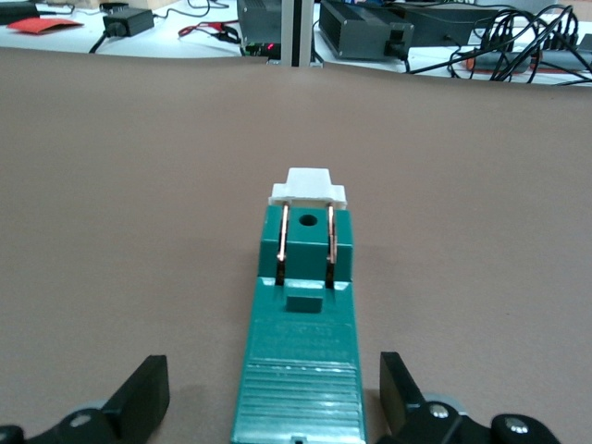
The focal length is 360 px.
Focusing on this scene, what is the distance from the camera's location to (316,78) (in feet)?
1.51

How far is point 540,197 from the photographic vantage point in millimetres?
277

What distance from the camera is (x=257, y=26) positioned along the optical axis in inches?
23.72

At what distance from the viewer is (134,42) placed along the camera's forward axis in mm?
594

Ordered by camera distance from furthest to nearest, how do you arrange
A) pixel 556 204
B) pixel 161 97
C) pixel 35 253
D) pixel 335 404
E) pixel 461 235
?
pixel 161 97, pixel 556 204, pixel 461 235, pixel 35 253, pixel 335 404

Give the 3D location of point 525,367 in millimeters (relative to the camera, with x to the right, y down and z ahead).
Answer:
(104, 65, 162)

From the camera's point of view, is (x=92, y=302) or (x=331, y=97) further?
(x=331, y=97)

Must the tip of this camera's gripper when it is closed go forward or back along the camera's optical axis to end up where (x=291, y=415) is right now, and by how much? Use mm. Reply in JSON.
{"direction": "back", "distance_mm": 51}

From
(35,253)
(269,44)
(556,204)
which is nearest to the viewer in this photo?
(35,253)

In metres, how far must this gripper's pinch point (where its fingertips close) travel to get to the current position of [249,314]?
0.03

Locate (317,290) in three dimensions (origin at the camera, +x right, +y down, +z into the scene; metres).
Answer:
(0.008, 0.026, 0.144)

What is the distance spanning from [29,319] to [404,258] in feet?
0.65

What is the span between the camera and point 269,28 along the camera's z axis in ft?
1.98

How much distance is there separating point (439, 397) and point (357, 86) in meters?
0.40

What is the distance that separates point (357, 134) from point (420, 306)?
8.20 inches

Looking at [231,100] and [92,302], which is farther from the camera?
[231,100]

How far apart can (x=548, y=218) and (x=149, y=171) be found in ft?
0.98

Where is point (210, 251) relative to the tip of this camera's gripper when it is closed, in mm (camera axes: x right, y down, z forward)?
(-42, -47, 48)

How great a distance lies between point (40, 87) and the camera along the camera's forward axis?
404 mm

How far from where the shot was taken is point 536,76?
0.58 metres

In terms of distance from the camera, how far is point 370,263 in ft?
0.69

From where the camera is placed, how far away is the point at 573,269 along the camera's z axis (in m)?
0.21

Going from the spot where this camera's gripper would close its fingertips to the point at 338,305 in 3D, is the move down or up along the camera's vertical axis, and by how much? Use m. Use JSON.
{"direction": "up", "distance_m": 0.030}

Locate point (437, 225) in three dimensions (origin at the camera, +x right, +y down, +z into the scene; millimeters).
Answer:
(94, 0, 243)

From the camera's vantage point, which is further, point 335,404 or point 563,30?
point 563,30

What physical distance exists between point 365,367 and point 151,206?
0.563ft

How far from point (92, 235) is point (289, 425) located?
0.17 meters
